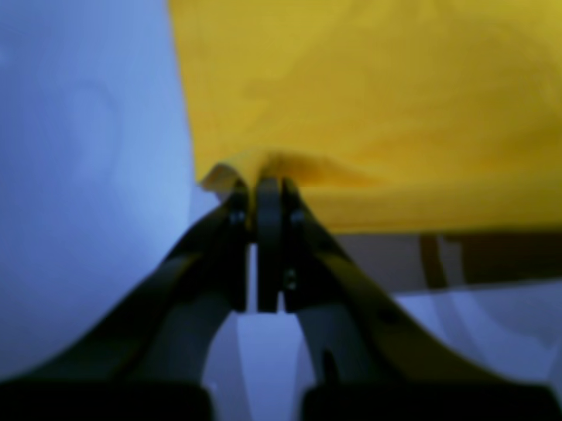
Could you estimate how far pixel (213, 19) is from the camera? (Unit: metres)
Somewhere near 0.246 m.
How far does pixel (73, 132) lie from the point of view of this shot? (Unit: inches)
9.1 in, roughly.
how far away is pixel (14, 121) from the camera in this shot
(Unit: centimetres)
23.9 cm, roughly.
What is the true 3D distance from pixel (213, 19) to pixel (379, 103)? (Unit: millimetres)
Close to 146 mm.
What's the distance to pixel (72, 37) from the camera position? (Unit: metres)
About 0.255 m from the camera.
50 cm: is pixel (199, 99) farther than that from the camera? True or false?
false
